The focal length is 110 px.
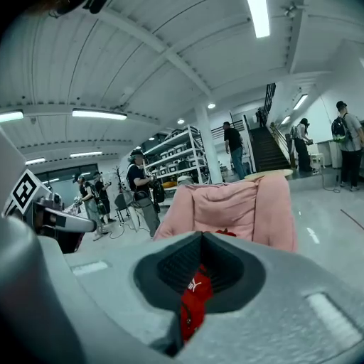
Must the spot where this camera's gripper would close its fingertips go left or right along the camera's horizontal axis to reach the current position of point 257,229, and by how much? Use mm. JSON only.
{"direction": "right", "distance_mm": 313}

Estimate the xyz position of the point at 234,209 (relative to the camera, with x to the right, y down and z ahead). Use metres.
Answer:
(0.272, 0.147, 0.519)

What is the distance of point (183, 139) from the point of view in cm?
306.5

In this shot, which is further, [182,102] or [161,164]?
[161,164]

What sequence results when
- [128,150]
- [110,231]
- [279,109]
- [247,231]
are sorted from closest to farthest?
[247,231] → [110,231] → [279,109] → [128,150]

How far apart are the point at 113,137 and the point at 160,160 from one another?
2.804 meters

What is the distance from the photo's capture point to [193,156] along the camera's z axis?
310.5cm

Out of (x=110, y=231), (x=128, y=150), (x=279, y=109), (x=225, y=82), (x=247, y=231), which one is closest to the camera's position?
(x=247, y=231)

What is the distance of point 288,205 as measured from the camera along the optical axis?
0.940 ft

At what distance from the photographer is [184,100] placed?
9.443 ft

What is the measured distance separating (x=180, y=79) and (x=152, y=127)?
2439 millimetres

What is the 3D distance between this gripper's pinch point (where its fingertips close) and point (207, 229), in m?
0.585

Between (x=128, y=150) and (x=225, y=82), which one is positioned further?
(x=128, y=150)

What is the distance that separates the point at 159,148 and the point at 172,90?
1773 mm

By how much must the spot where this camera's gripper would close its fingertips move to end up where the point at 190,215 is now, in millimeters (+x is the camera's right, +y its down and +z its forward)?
(41, 174, 596)

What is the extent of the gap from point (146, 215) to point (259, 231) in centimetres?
187.9

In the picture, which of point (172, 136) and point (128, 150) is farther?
point (128, 150)

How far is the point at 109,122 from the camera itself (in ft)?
10.229

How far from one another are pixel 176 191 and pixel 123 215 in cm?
426.2

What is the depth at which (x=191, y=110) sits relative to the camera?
124.48 inches

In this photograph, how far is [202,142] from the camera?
9.944ft

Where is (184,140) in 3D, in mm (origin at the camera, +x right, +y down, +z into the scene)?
(56, -1238, 3167)

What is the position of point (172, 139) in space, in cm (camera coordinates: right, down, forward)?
(-26.9, -119.0, 295.8)

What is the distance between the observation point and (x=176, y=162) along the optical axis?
3508 millimetres

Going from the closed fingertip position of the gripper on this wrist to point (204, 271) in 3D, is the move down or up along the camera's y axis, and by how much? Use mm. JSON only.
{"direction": "down", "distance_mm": 341}

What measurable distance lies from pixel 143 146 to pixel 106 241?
563.2 cm

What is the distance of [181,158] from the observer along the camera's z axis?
3633 millimetres
